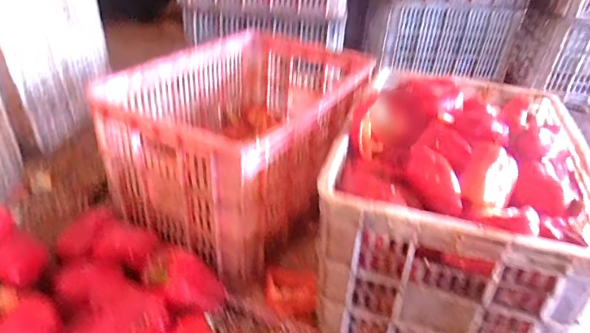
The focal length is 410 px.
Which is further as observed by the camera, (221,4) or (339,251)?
(221,4)

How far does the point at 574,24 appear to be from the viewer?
4.500 feet

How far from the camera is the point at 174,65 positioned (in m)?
0.855

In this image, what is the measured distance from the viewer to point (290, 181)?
71.5 cm

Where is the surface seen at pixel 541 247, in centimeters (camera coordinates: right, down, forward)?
(26.6, 8.7, 44.3)

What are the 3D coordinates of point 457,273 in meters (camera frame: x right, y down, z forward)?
(0.197, 0.130, 0.497)

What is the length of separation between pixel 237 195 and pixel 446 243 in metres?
0.297

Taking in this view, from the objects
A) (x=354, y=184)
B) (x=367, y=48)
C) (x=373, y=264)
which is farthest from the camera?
(x=367, y=48)

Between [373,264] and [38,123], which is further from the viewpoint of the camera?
[38,123]

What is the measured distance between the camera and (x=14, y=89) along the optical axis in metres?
0.859

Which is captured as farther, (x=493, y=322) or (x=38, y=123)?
(x=38, y=123)

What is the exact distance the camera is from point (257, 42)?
105.8 cm

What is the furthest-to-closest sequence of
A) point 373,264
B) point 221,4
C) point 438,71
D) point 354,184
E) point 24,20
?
1. point 438,71
2. point 221,4
3. point 24,20
4. point 354,184
5. point 373,264

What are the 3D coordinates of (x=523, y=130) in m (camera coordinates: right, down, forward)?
(0.351, -0.055, 0.632)

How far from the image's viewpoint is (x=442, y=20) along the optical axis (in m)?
1.544

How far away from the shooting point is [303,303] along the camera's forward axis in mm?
686

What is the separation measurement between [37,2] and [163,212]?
0.585 m

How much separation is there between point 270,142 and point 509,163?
1.075ft

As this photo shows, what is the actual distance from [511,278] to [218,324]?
0.441m

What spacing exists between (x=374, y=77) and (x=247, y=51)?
0.343 m

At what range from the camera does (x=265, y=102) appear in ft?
3.649

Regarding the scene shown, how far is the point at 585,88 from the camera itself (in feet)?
4.878

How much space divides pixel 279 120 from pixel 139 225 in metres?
0.489
